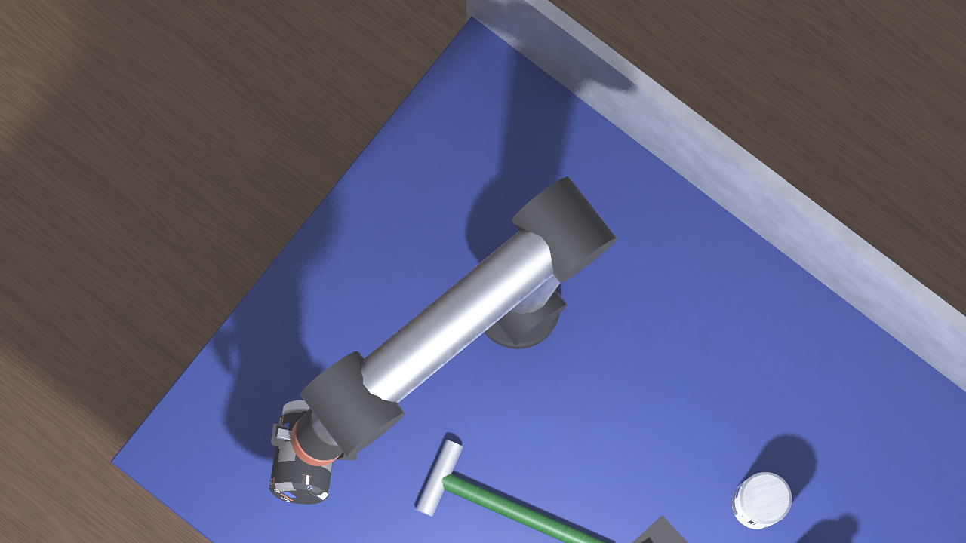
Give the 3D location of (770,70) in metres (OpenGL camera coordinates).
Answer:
(0.514, 0.359, -4.565)

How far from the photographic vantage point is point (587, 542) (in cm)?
368.2

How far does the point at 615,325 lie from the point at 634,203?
0.186 meters

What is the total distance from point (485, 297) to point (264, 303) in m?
0.541

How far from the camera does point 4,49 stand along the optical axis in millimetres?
4554

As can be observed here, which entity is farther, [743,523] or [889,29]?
[889,29]

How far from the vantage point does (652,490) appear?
3.721 meters

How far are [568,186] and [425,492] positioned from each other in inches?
23.28

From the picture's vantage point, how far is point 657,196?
3795 millimetres

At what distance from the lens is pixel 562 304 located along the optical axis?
143.35 inches

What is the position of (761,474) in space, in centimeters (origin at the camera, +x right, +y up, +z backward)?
(39.3, -28.8, -361.8)

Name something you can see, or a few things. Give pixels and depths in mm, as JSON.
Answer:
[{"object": "can", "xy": [761, 500], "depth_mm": 3611}]

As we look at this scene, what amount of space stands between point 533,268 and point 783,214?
447mm

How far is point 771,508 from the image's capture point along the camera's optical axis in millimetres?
3609

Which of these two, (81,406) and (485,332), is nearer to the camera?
(485,332)

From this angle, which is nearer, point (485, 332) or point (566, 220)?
point (566, 220)

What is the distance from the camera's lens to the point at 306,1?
4.576 metres

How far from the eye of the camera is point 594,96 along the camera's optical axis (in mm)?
3751
